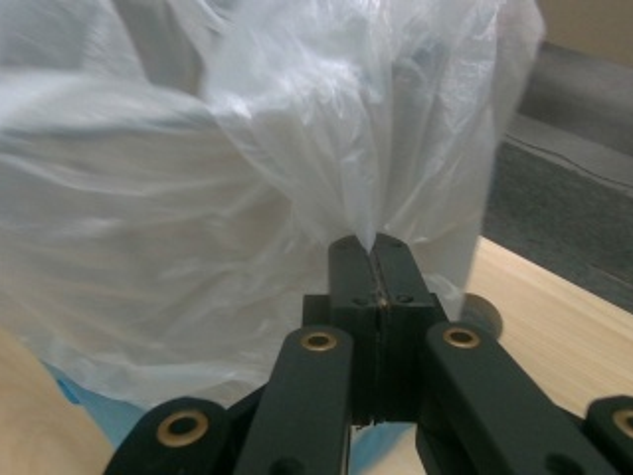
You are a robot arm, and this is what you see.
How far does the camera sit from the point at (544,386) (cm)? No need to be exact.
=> 30 cm
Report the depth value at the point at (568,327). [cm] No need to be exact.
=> 33 cm
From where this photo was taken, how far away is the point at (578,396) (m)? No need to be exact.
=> 0.29 m
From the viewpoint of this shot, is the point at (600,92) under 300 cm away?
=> Yes
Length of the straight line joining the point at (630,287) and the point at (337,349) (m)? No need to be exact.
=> 1.31 m
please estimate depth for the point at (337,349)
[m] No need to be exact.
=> 0.07 m
